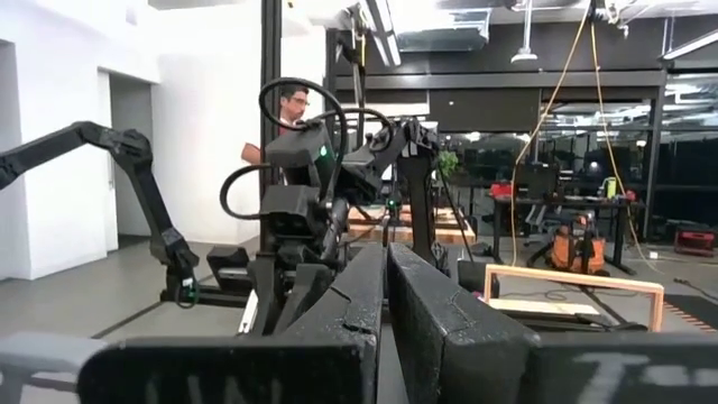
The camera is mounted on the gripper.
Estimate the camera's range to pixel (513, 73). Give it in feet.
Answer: From the viewpoint of this photo, pixel (513, 73) is 13.4 feet away.
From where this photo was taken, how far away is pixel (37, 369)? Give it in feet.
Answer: Pixel (37, 369) lies at roughly 2.4 feet from the camera.
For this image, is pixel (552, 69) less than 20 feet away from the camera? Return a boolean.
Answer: True
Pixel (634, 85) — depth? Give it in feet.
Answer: From the viewpoint of this photo, pixel (634, 85) is 12.9 feet away.
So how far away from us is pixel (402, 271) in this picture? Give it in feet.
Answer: The distance between the lens and pixel (402, 271) is 0.3 feet.
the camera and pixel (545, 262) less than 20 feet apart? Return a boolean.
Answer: True
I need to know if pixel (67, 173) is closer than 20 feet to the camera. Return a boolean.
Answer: True
